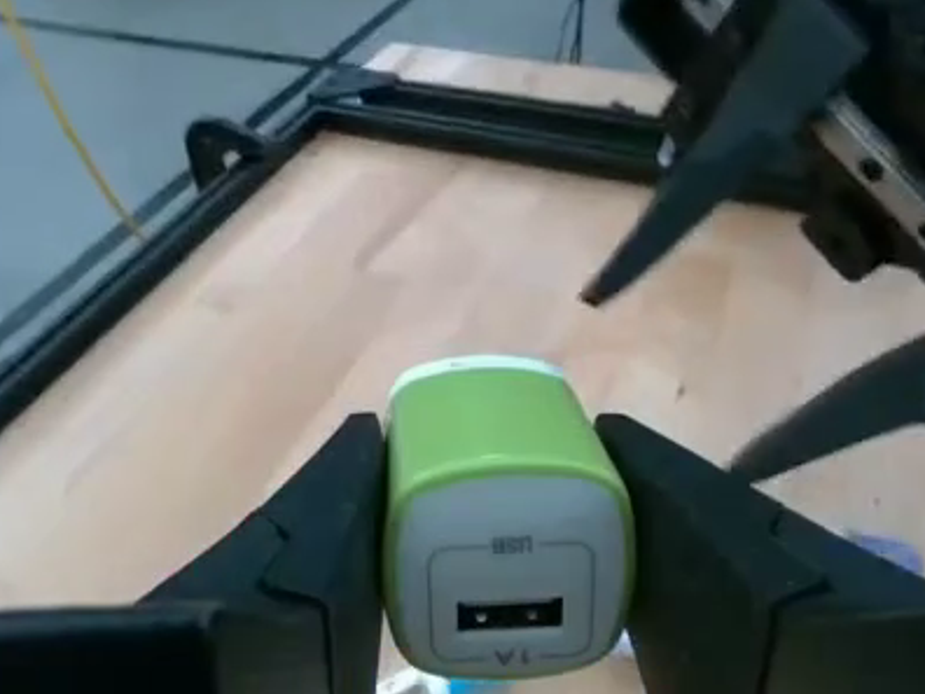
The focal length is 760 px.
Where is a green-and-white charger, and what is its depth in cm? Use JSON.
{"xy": [510, 508], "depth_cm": 8.0}
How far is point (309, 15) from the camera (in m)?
3.03
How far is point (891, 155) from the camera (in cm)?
16.8
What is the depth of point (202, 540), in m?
0.35
